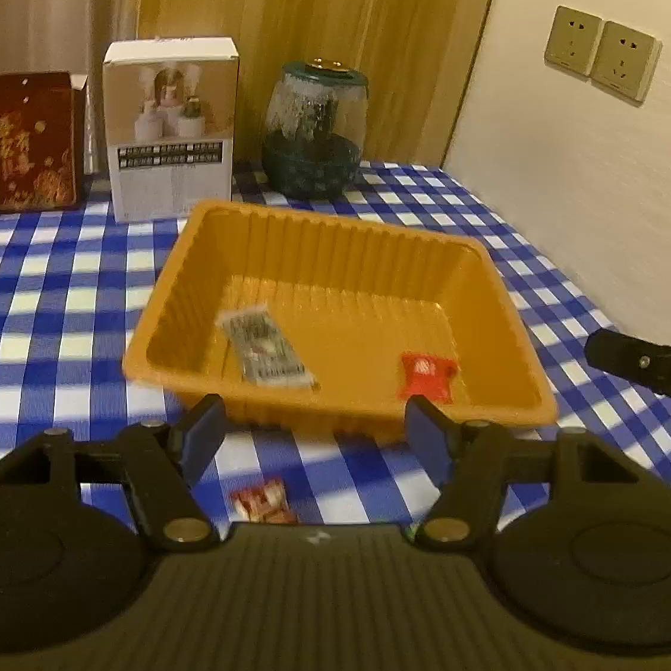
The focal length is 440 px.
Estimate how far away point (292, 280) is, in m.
0.418
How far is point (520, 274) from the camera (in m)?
0.510
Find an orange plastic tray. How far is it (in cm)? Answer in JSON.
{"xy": [186, 300], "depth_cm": 31.8}
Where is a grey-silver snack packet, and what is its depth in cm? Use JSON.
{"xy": [268, 350], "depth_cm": 31.8}
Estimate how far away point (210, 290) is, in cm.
37.3
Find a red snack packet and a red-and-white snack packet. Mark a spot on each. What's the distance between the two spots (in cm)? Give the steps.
Red snack packet: pixel (425, 374), depth ≈ 32.2 cm
Red-and-white snack packet: pixel (264, 505), depth ≈ 23.7 cm
Gap across the image ≈ 12.9 cm
Depth gap = 32.2 − 23.7 = 8.5 cm
Straight-line distance = √(gap across the image² + depth gap²) = √(12.9² + 8.5²) = 15.4 cm
